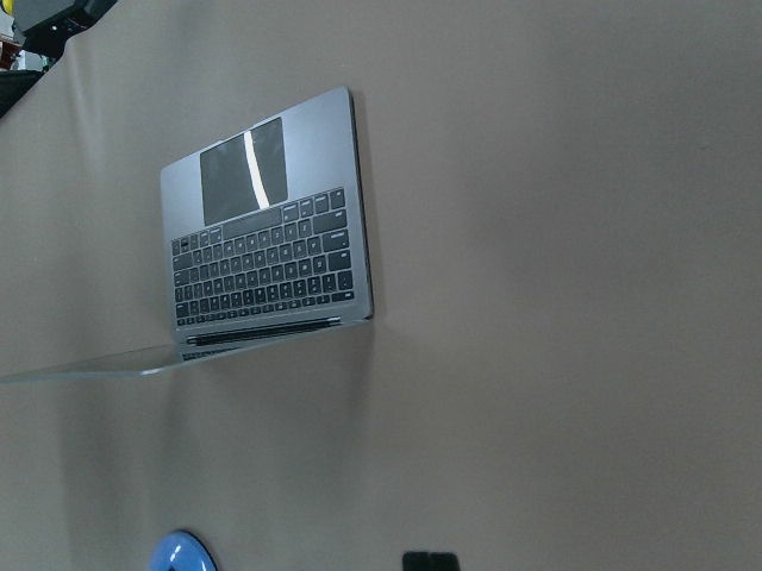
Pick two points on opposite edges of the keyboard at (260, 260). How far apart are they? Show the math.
Real span ≈ 10.3 cm
Endpoints: (253, 214), (269, 313)
Span in the image = √((269 − 253)² + (313 − 214)²) = 100 px
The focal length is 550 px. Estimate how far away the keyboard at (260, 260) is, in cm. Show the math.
Depth = focal length × real span / span in the image = 550 × 10.3 / 100 = 56.6 cm
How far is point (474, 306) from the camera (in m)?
0.420
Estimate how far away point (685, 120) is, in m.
0.335
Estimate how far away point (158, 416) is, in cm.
68.3
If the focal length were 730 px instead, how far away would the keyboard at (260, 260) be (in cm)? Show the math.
Depth = focal length × real span / span in the image = 730 × 10.3 / 100 = 75.2 cm
